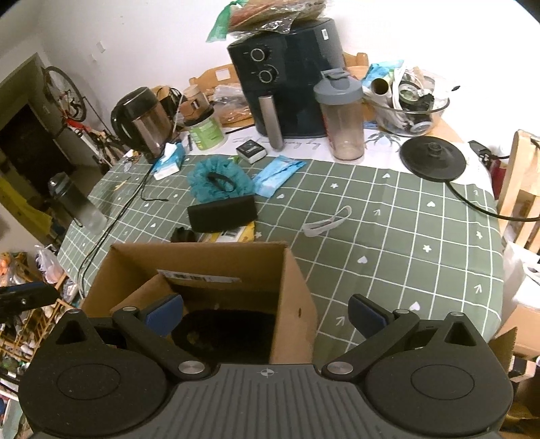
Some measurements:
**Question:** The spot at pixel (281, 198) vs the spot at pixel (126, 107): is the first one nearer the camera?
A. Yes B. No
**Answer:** A

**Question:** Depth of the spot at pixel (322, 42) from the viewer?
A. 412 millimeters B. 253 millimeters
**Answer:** A

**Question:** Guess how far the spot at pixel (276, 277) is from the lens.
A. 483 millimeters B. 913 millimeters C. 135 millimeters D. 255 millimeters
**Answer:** D

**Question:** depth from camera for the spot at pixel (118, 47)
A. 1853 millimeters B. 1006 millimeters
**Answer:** B

